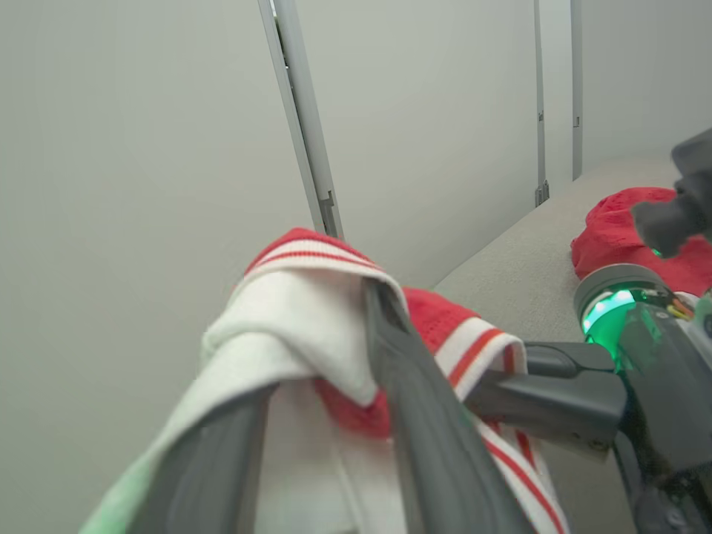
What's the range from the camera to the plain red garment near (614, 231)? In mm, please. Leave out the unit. 432
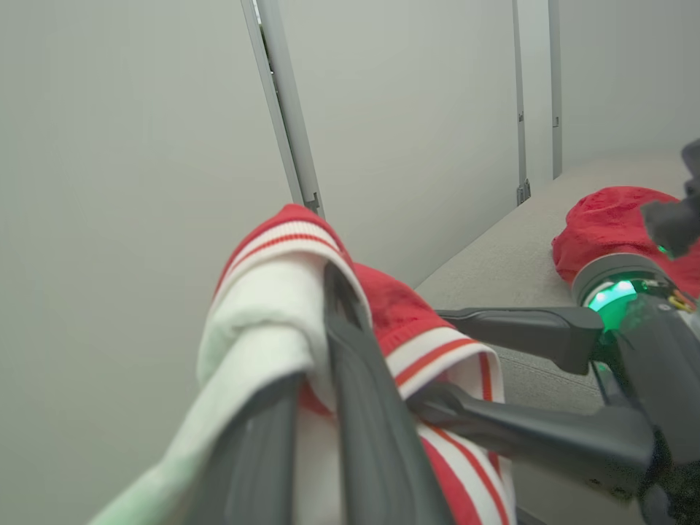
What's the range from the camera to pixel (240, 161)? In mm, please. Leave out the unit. 638
